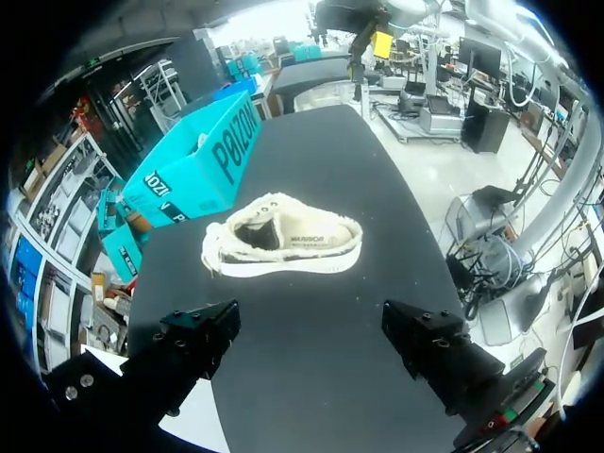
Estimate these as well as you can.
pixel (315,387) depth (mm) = 207
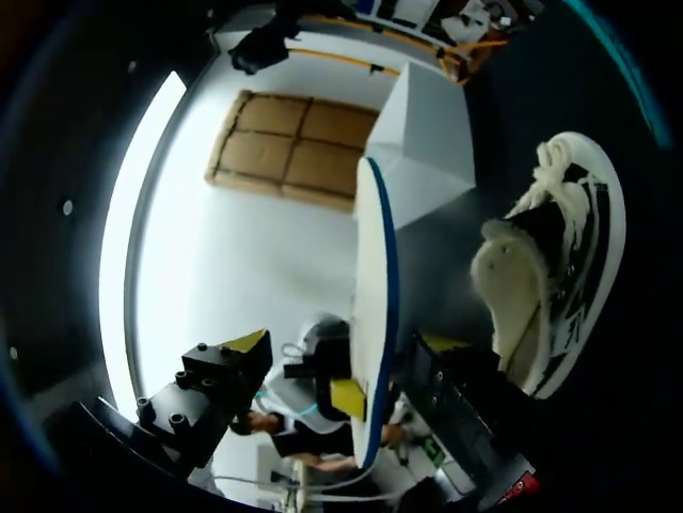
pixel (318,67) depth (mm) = 1537
